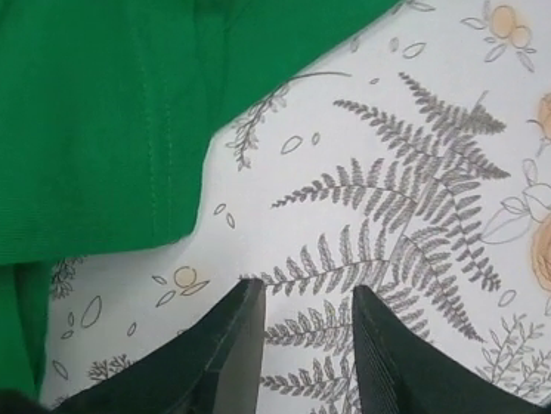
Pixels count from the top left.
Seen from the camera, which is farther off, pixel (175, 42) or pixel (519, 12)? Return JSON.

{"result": "pixel (519, 12)"}

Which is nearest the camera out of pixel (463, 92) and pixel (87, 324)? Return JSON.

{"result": "pixel (87, 324)"}

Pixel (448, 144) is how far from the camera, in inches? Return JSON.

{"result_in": 8.7}

